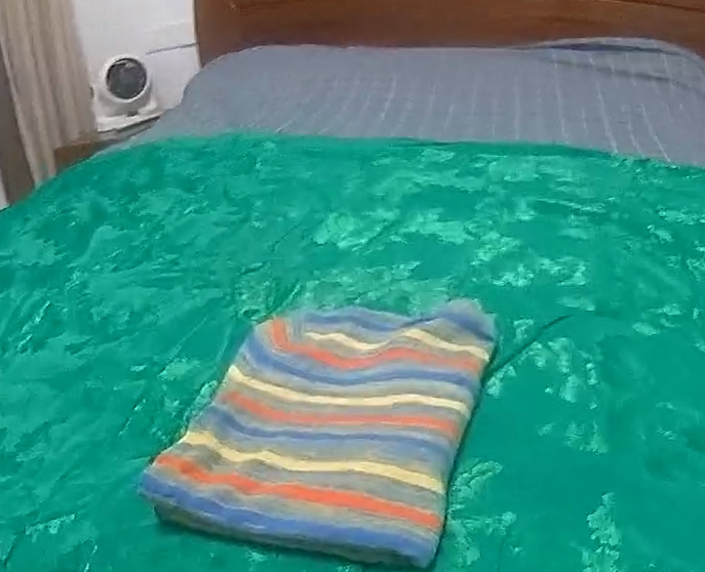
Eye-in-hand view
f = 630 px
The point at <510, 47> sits 169 centimeters from the camera.
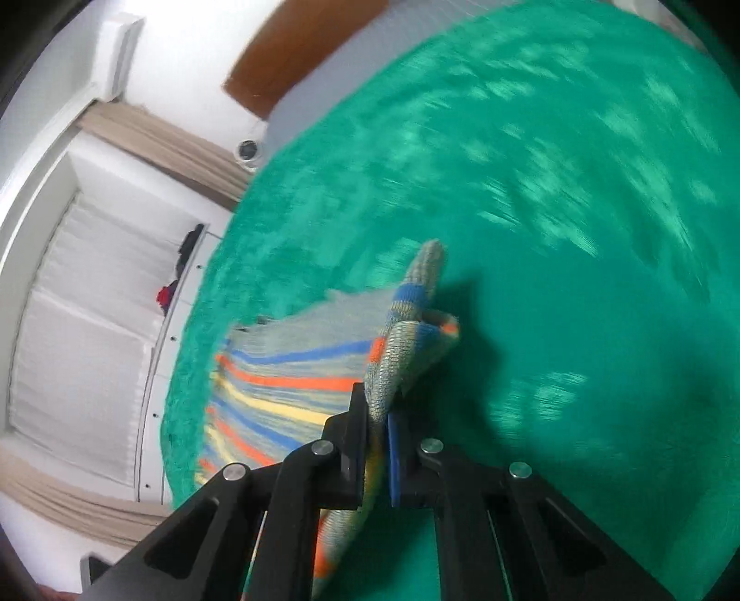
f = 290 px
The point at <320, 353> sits 22 centimeters from the camera.
